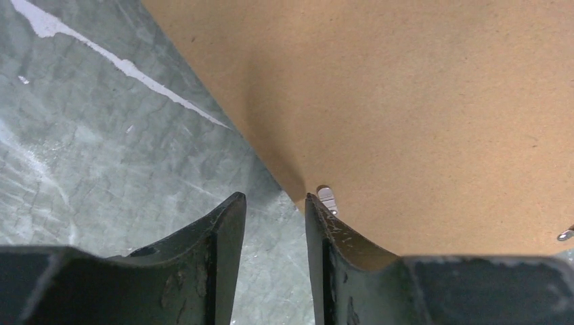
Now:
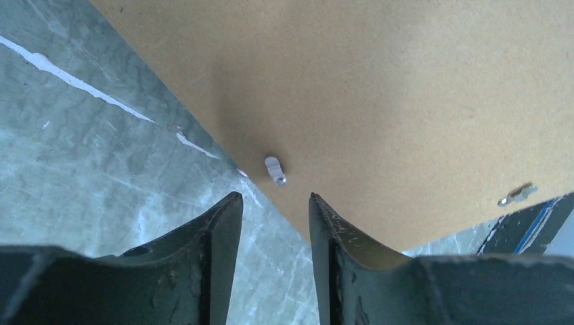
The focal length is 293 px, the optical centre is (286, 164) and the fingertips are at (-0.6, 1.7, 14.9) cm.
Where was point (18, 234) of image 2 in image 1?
[102, 231]
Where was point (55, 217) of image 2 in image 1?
[133, 217]
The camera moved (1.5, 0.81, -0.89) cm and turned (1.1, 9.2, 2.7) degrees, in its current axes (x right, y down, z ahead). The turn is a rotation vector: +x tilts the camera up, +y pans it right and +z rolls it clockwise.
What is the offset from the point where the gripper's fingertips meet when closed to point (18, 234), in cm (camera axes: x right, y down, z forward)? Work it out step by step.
Match in image 1: (102, 231)
Lens distortion: small
Corrected for the turn = (102, 231) rotated by (-1.1, -9.2, -2.7) degrees = (31, 257)
Shift in y = 257 - 234 = 23 px
Pixels from centre = 257 - 164 = 93 px
Depth = (focal length * move down - pixels from centre * move ahead) / shift = (293 * 0.81 - 93 * (-0.89)) / 23 = (237.33 - (-82.77)) / 23 = 320.1 / 23 = 13.9 cm
Right of the camera: about -12.9 cm
Down from the camera: about 3.4 cm
Offset = (right, down, depth) - fingertips = (-12.9, 3.4, 13.9) - (-0.6, 1.7, 14.9) = (-12.3, 1.7, -1.0) cm
Between the fingers? no
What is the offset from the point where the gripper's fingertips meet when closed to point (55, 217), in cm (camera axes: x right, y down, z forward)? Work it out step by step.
Match in image 1: (133, 217)
Lens distortion: small
Corrected for the turn = (133, 217) rotated by (-1.1, -9.2, -2.7) degrees = (69, 238)
Shift in y = 238 - 217 = 21 px
Pixels from centre = 238 - 164 = 74 px
Depth = (focal length * move down - pixels from centre * move ahead) / shift = (293 * 0.81 - 74 * (-0.89)) / 21 = (237.33 - (-65.86)) / 21 = 303.19 / 21 = 14.4 cm
Right of the camera: about -11.5 cm
Down from the camera: about 2.7 cm
Offset = (right, down, depth) - fingertips = (-11.5, 2.7, 14.4) - (-0.6, 1.7, 14.9) = (-10.9, 1.0, -0.5) cm
Between the fingers? no
